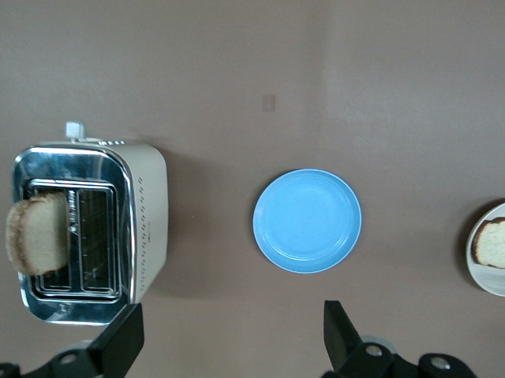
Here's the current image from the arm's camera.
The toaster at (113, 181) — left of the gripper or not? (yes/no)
Yes.
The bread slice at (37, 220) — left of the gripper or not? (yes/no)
Yes.
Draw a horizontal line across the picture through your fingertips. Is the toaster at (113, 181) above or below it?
Above.
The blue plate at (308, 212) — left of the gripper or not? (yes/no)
No.
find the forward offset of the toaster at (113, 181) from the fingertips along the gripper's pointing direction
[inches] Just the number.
8.6
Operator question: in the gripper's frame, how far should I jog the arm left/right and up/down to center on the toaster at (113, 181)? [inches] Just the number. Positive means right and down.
-6.5, -2.2
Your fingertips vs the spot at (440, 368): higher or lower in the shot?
Higher.
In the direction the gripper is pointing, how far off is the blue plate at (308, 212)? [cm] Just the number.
40.6
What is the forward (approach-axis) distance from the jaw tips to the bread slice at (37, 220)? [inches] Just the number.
7.8
